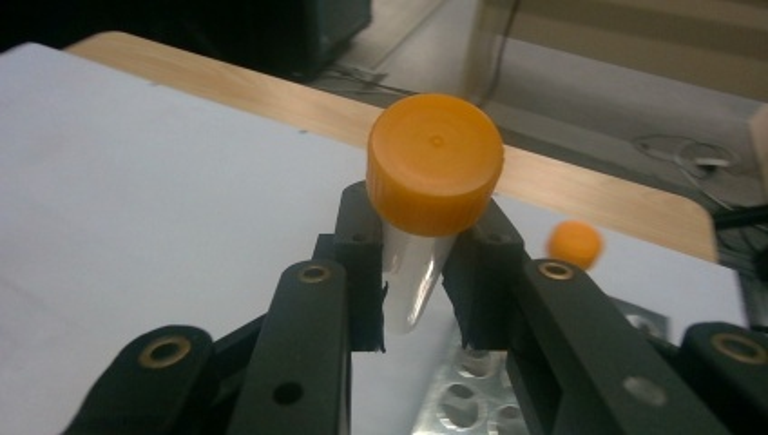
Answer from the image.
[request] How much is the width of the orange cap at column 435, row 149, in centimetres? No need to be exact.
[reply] It measures about 2 cm.
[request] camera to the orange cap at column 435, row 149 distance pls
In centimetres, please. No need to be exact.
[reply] Depth: 7 cm.
